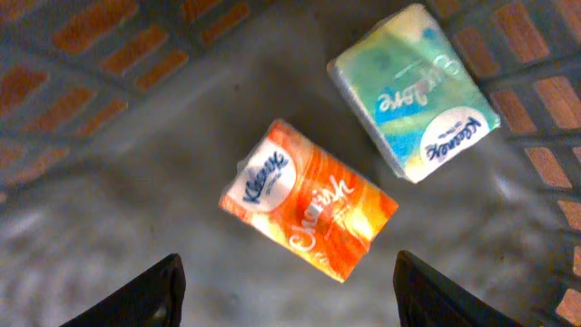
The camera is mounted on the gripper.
### Suppose the orange packet near column 297, row 195 was accidentally set down in the green packet near column 420, row 105's spot. To return it, should it go left or right in this view?
A. left B. right
A. left

### If an object sitting exactly at the photo's centre swapped places with the green packet near column 420, row 105, which way would the green packet near column 420, row 105 move, right or left?
A. left B. right
A. left

### For a loop over y counting up from 0 in top-left-origin pixel coordinates, which is reached first, the green packet near column 420, row 105 or the orange packet near column 297, row 195?
A. the orange packet B. the green packet
B. the green packet

